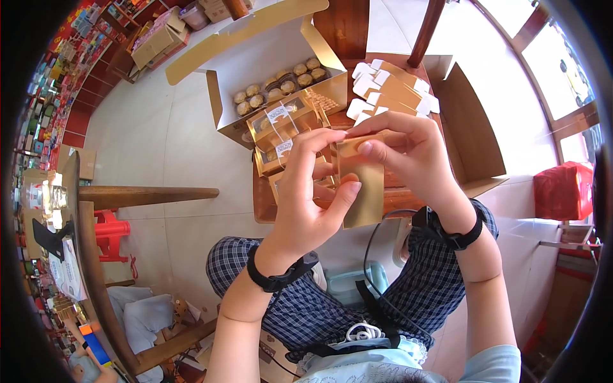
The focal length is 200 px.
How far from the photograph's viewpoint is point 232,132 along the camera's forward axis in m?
0.31

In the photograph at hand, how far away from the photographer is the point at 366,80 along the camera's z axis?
36.5 cm

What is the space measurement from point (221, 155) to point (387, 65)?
85.2 centimetres

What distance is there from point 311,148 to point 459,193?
151mm

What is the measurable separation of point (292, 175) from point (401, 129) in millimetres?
103

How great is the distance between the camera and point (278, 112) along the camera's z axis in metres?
0.25

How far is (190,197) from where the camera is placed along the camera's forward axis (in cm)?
73.4

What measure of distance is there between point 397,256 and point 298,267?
553 mm

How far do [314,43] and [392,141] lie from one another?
0.22 metres

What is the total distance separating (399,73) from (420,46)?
0.09 metres

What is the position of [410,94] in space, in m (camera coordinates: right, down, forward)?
(0.221, -0.216, 0.347)

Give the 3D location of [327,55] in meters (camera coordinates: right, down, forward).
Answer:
(0.029, -0.220, 0.254)

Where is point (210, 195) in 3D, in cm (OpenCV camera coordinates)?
(-47.5, 0.7, 86.6)

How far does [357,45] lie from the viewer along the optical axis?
34.2 cm

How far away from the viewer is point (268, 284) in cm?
22.3

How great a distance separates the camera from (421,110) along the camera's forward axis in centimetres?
34.9

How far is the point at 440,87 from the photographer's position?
671 millimetres

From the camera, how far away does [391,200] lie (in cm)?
36.6
